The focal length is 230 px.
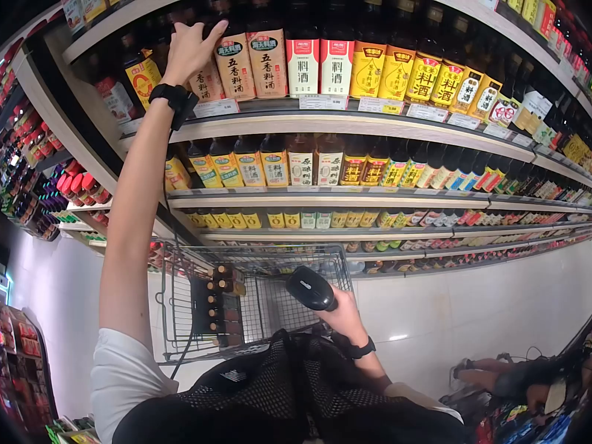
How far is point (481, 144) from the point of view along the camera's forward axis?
390 mm

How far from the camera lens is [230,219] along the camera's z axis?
2.900 ft

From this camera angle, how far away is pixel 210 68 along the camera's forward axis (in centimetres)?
33.3

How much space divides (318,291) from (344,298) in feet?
0.192

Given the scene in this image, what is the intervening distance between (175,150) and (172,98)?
367 millimetres

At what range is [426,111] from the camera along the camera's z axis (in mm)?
382

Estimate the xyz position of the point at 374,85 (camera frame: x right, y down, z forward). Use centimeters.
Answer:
(15.1, -26.1, 36.3)

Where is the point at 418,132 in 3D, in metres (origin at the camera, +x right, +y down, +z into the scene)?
(0.258, -0.186, 0.403)

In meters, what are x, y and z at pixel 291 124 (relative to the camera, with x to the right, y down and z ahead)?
(-0.009, -0.193, 0.423)

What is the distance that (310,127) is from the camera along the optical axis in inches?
16.63

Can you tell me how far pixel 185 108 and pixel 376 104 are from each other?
1.161 feet

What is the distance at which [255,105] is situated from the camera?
41.6cm

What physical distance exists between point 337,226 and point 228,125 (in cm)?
61.4

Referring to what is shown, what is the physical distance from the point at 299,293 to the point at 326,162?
33.3 centimetres

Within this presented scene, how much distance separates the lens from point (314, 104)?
40.4cm

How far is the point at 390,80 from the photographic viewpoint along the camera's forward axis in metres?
0.350

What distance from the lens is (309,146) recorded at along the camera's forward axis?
0.537 m

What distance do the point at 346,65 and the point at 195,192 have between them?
0.582 m
